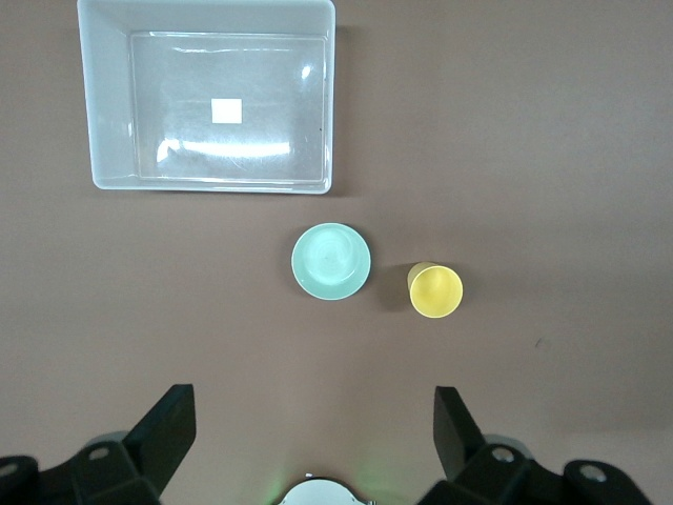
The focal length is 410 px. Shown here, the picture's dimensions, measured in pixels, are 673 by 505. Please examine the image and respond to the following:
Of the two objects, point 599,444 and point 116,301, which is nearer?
point 116,301

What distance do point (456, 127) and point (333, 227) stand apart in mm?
242

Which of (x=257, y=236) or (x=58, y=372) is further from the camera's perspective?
(x=58, y=372)

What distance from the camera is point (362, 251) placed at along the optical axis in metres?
0.631

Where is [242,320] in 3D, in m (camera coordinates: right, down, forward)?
(-0.162, 0.106, 0.679)

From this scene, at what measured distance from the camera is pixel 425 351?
0.689 m

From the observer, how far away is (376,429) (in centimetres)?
71.7

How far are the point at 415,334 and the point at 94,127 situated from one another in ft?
1.844

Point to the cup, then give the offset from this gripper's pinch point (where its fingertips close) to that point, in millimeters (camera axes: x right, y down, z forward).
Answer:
[436, 290], offset (162, -9, 473)

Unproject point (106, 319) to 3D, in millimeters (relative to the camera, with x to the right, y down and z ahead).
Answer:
(-391, 104, 678)

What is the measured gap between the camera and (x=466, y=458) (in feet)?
0.371

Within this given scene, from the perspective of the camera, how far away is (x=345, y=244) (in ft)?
2.143

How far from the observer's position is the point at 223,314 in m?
0.677

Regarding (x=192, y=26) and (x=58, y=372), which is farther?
(x=58, y=372)

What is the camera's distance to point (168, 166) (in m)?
0.633

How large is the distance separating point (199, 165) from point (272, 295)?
23.5 cm

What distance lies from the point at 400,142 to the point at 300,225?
20.1 cm

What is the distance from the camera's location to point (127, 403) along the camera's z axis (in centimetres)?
70.7
